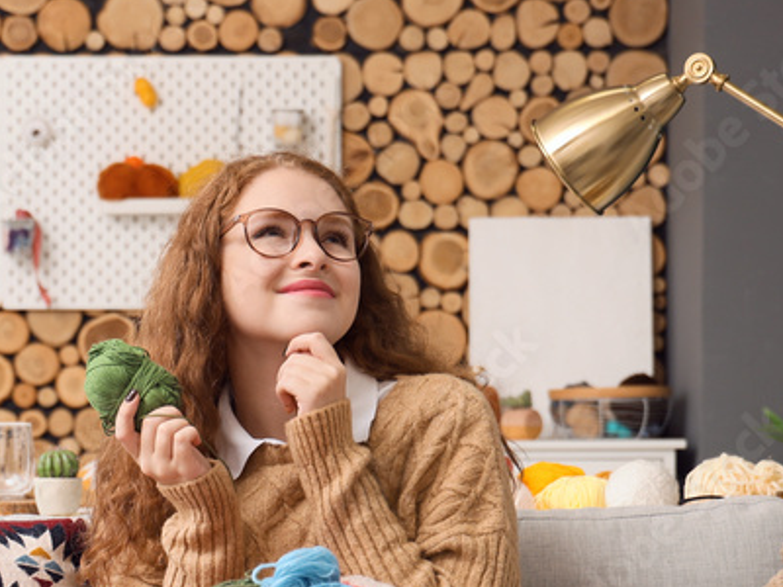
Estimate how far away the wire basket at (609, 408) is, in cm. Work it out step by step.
Edges: (550, 411), (668, 411)
True span ≈ 30.7 cm
Apparent span = 668 - 550 = 118 px
Focal length ≈ 1470 px
Distance from the camera = focal length * true span / apparent span = 1470 * 30.7 / 118 = 382.4 cm
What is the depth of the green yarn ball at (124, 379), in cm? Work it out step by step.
Edges: (105, 340), (137, 427)
True span ≈ 9.9 cm
Apparent span = sqrt((137 - 105)^2 + (427 - 340)^2) = 93 px
Distance from the camera = focal length * true span / apparent span = 1470 * 9.9 / 93 = 156.5 cm
